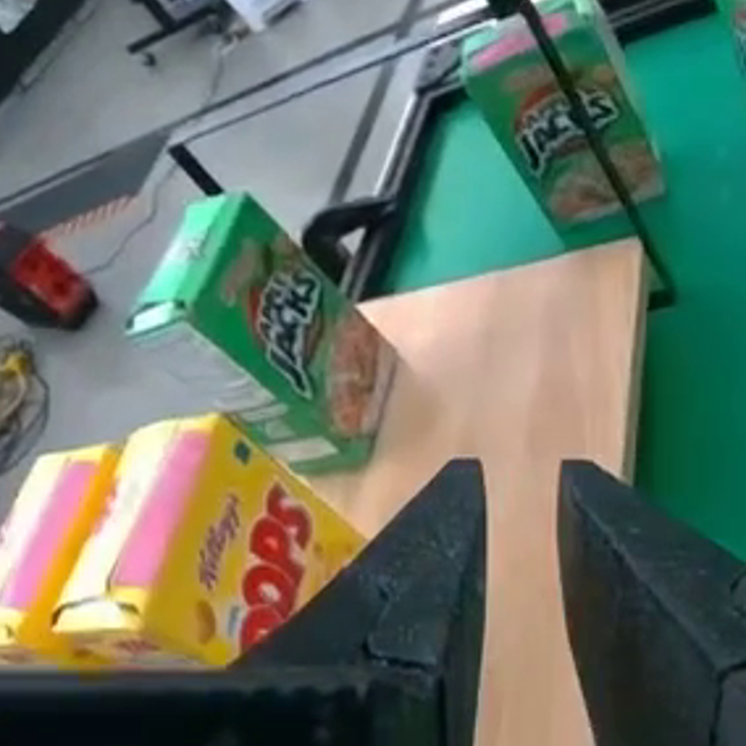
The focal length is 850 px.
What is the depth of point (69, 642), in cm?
25.7
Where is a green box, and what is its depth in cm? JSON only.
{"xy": [258, 337], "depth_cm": 36.7}
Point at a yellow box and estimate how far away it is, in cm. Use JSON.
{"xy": [1, 631], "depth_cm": 26.3}
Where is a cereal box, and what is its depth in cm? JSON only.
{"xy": [216, 547], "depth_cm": 26.7}
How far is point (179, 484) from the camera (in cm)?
26.5
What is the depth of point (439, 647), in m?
0.061
